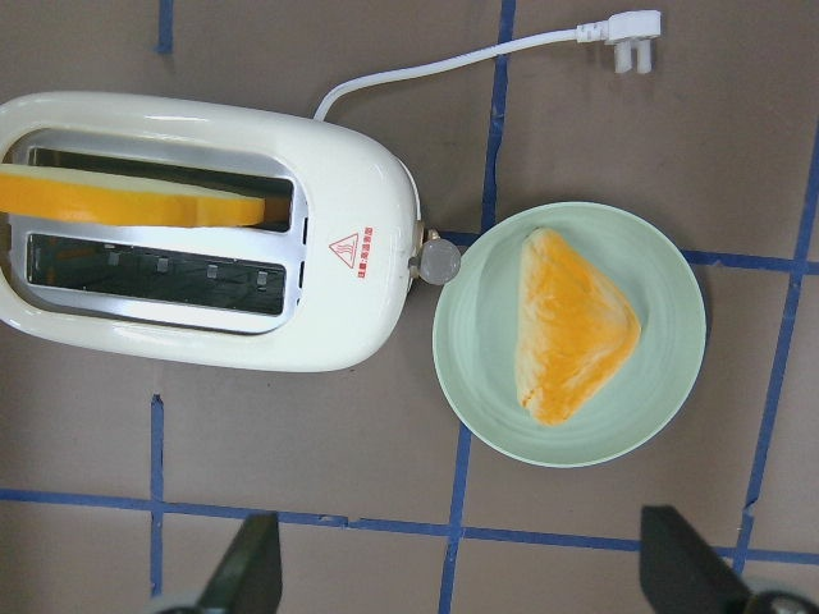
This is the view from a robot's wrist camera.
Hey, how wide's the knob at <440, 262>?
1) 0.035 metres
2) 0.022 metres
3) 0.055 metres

2) 0.022 metres

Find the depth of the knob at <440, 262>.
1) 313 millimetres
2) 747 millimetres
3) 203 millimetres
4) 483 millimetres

1) 313 millimetres

